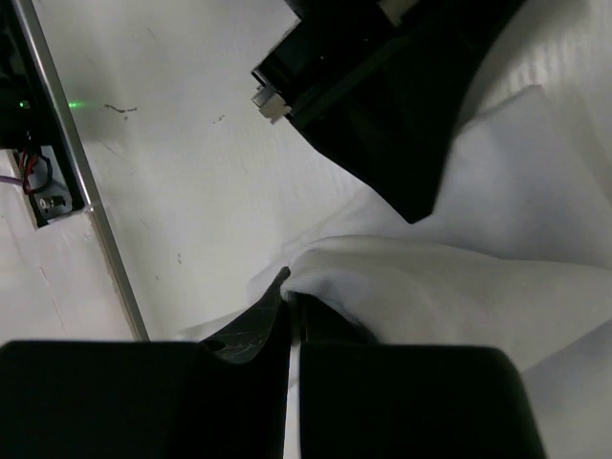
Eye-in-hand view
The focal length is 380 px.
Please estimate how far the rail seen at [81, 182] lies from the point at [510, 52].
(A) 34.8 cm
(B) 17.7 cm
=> A
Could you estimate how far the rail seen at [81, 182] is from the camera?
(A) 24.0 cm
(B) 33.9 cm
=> B
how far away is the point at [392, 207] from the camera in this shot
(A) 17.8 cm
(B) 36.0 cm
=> A
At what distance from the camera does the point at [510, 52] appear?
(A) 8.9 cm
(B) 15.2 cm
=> B
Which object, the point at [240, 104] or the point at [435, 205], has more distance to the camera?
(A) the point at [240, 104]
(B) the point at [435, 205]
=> A
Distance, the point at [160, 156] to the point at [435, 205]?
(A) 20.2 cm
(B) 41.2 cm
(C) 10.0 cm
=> A
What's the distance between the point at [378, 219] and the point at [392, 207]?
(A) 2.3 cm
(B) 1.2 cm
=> A
